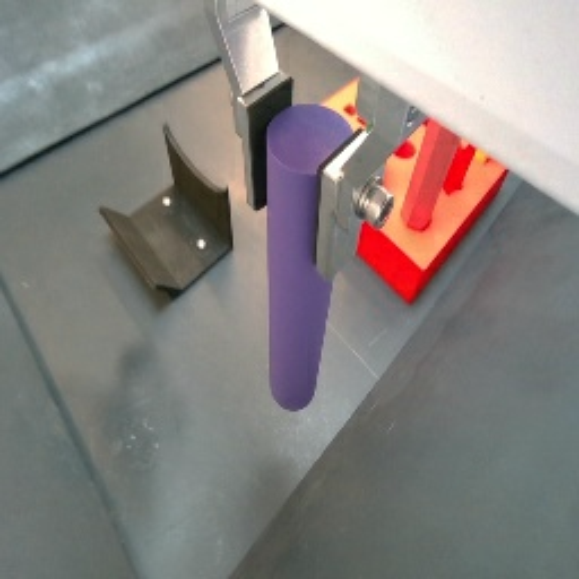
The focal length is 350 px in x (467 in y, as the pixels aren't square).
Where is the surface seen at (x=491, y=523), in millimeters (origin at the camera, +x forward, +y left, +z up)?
(195, -117, -98)

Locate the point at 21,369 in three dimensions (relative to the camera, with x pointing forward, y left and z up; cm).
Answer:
(33.6, 25.2, -5.8)

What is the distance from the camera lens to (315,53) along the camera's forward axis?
66.7cm

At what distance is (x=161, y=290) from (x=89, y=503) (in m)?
0.16

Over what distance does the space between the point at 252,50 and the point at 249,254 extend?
0.32m

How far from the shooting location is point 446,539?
20.3cm

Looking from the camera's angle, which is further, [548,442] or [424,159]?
[424,159]

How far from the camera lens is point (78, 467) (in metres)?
0.30

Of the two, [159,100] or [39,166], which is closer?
[39,166]

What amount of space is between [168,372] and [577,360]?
345mm

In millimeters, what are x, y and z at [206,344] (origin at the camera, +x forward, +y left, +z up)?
(379, 82, -45)

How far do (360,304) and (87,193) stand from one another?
38.1cm

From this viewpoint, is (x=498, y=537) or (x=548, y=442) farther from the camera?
(x=548, y=442)

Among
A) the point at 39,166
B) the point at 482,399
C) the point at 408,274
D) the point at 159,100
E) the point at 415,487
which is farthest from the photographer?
the point at 159,100

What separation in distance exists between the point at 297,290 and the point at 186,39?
58.5cm

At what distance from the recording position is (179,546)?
293mm

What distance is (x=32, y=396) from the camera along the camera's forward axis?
32.5 cm

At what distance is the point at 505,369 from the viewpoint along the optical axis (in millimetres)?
271

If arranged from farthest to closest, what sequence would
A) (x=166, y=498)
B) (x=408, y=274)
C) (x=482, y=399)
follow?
(x=408, y=274)
(x=166, y=498)
(x=482, y=399)

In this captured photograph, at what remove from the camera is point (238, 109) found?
128 millimetres

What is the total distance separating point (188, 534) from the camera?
0.30m

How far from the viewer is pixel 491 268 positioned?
0.39 m
